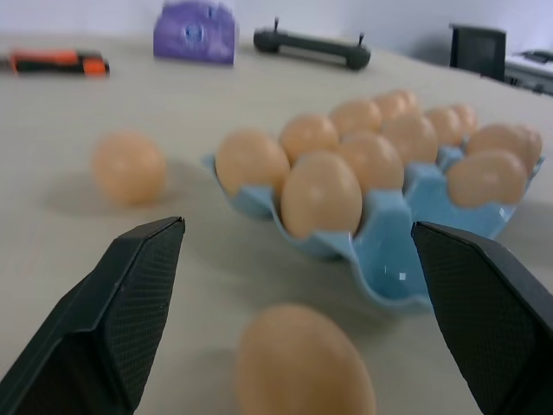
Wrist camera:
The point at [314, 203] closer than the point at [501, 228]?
Yes
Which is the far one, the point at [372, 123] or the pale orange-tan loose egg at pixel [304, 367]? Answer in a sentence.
The more distant is the point at [372, 123].
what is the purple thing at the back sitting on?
it's sitting on the pale table.
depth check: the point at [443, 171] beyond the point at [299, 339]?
Yes
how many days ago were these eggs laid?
can't tell from a photo how long ago they were laid.
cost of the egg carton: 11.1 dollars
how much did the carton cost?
11.1 dollars
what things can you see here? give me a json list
["eggs", "light blue egg carton", "black gripper fingers", "purple object", "black bar-shaped object", "orange and black object", "table"]
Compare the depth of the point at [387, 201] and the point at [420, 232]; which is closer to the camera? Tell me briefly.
Should be the point at [420, 232].
